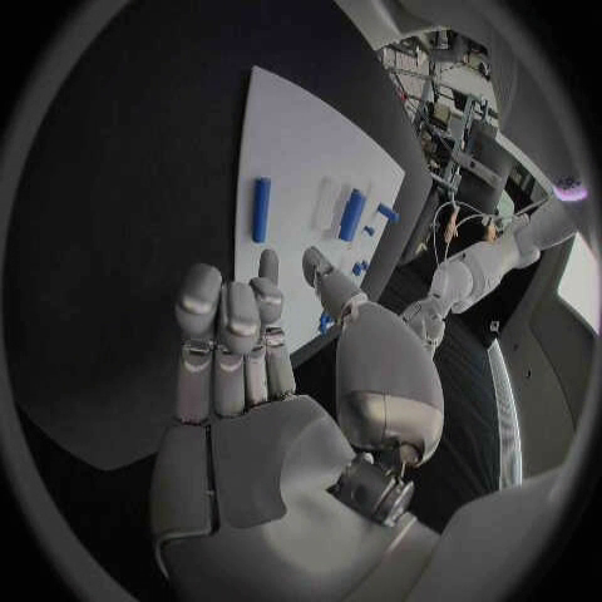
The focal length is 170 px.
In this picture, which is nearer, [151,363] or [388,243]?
[151,363]

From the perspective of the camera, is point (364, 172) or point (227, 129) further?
point (364, 172)

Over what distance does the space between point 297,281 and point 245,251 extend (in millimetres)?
109

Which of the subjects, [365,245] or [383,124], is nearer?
[383,124]

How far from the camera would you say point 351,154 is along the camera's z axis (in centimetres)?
19.0

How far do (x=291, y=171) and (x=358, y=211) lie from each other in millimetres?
110

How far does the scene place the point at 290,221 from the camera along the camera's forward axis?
7.61 inches

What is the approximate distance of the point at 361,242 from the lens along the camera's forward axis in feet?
1.10

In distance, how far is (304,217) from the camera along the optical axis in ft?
0.67

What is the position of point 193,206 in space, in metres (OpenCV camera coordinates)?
(-0.089, -0.065, 0.122)

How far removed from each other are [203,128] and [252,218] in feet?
0.27

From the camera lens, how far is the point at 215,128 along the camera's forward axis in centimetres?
9.7

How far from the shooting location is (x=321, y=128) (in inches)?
5.71

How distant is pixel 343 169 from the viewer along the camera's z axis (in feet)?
0.64

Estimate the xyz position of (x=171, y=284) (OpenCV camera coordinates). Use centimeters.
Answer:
(-12.6, -1.3, 14.2)

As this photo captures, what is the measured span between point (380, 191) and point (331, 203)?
0.472 feet

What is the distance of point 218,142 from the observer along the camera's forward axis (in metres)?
0.11

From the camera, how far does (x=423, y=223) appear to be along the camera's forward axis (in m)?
1.13

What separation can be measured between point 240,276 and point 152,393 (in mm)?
204

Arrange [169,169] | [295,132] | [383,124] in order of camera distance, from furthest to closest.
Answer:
1. [383,124]
2. [295,132]
3. [169,169]

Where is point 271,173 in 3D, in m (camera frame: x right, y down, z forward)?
(-0.024, -0.098, 0.145)

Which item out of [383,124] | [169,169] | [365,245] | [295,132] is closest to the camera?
[169,169]

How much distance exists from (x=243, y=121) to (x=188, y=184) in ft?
0.20
